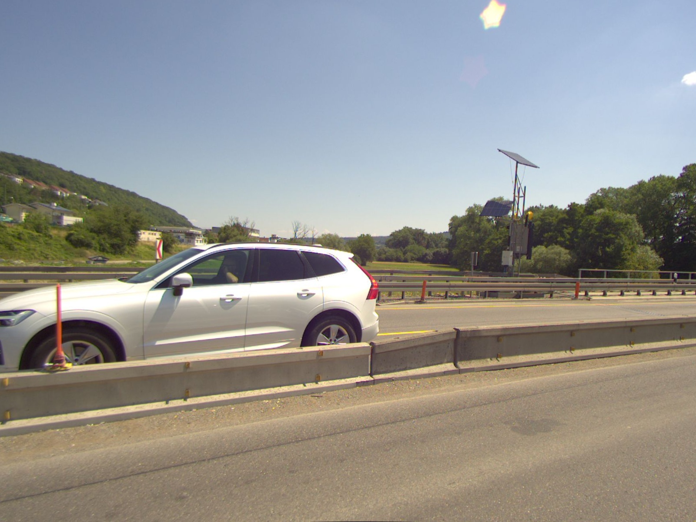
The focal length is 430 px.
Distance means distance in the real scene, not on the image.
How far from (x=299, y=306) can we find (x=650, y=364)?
5364mm

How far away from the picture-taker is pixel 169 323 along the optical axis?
4.75m

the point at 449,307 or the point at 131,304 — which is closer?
the point at 131,304

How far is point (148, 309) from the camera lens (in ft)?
15.3

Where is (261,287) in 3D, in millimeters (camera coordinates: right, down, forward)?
(-1059, 311, 5297)

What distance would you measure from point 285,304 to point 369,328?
1.33 meters

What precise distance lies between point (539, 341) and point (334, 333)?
3.07m

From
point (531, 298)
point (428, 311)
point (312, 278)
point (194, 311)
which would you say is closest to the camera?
point (194, 311)

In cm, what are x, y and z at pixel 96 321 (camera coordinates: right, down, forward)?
(-256, 59, 447)

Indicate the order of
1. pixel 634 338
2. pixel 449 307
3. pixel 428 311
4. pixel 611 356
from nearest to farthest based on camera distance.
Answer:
pixel 611 356 → pixel 634 338 → pixel 428 311 → pixel 449 307

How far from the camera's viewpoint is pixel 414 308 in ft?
40.2

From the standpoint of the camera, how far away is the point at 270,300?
5.30m

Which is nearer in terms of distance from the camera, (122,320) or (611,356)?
(122,320)

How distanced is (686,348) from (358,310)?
20.0 feet

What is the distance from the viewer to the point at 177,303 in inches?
190

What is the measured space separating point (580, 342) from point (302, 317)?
14.6ft

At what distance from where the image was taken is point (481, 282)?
16.8 metres

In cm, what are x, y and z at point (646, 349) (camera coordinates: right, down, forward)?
(507, 145, 708)

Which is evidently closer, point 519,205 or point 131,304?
point 131,304

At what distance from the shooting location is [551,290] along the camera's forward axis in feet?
66.0

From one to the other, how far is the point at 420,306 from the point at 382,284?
7.13 m

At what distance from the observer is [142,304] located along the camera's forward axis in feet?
15.3

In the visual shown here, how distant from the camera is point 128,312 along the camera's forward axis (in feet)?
15.0
